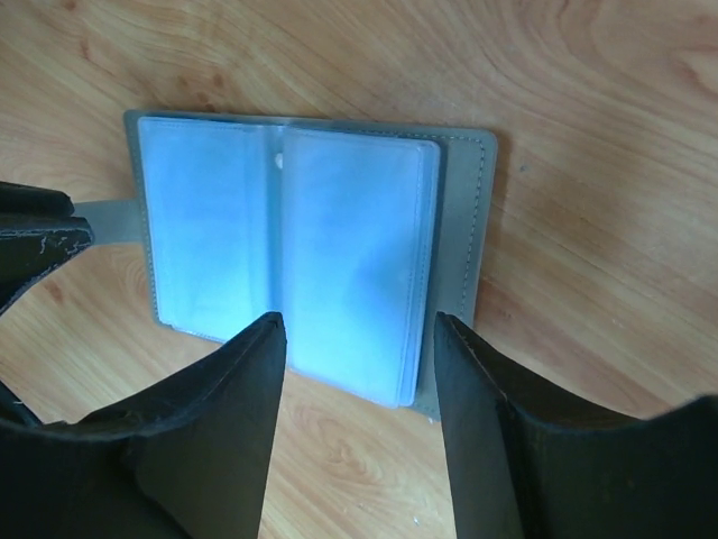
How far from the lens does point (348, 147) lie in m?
0.160

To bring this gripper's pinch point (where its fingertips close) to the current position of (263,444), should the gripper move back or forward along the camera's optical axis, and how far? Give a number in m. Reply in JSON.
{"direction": "back", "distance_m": 0.033}

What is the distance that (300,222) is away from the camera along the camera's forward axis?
176mm

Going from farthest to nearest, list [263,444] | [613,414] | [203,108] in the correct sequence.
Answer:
[203,108]
[263,444]
[613,414]

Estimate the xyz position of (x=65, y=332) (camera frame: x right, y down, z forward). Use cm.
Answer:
(-17.8, 3.9, 29.1)

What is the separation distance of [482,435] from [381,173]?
96 millimetres

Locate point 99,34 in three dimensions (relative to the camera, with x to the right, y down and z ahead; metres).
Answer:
(-0.116, -0.105, 0.212)

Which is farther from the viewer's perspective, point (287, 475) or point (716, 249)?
point (287, 475)

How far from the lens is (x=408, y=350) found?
0.173 metres

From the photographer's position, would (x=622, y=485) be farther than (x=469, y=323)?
No

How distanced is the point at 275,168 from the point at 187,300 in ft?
0.258

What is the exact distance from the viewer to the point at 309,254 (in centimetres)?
17.8

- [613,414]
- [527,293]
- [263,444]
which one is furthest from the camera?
[527,293]

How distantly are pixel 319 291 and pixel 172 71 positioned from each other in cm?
11.3

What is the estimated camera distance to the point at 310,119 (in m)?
0.175

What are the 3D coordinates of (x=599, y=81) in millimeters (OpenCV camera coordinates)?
(68, -53, 135)

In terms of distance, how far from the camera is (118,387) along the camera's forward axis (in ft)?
0.927

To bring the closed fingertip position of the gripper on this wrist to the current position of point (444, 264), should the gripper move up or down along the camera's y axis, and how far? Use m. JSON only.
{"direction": "up", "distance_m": 0.019}

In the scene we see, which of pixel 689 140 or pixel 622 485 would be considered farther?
pixel 689 140

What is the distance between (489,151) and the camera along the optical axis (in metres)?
0.151

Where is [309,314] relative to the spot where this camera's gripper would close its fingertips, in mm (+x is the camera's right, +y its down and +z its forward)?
(-13, 0, 36)

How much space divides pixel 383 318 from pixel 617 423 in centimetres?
10.9

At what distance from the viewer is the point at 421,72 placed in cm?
15.6

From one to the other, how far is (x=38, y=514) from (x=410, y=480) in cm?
18.6

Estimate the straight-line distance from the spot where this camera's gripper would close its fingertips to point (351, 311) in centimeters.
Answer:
2.7

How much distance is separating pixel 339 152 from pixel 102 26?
5.31 inches

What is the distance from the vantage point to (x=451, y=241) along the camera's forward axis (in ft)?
0.528
